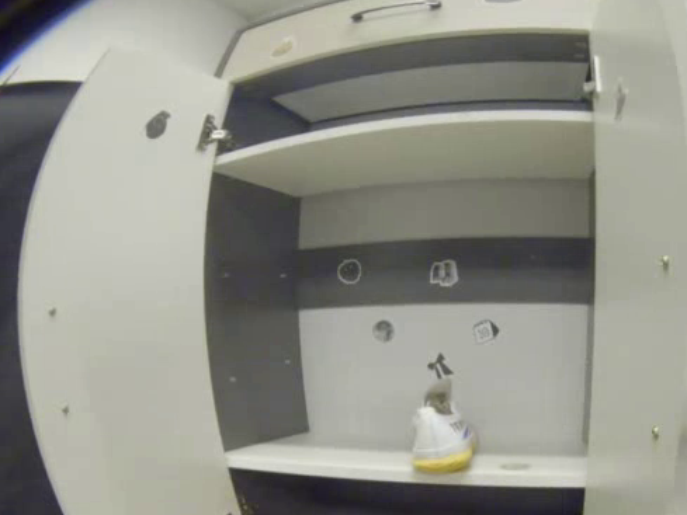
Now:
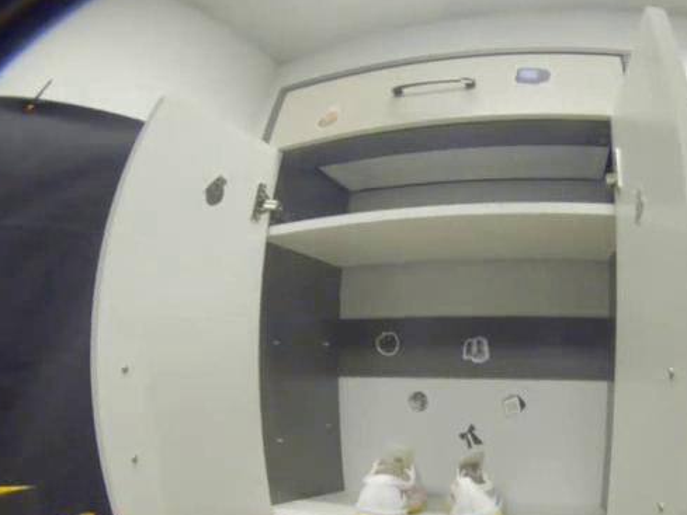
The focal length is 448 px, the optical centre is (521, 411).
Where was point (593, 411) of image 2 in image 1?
[572, 336]
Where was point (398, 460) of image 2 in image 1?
[363, 396]
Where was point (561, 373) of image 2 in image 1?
[536, 296]
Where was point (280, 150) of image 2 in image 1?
[231, 83]
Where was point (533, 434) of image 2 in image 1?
[506, 361]
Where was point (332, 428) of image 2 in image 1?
[291, 365]
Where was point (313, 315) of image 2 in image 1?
[268, 245]
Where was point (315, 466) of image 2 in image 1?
[273, 407]
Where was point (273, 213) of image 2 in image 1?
[221, 143]
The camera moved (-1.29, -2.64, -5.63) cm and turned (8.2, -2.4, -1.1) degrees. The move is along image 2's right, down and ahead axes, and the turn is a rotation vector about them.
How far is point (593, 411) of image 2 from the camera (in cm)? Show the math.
Same point in image 1: (572, 336)
Lens distortion: too large to triangulate
Depth ≈ 74.3 cm
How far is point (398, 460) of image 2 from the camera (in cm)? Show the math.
Same point in image 1: (363, 396)
Lens distortion: too large to triangulate
Depth ≈ 63.4 cm
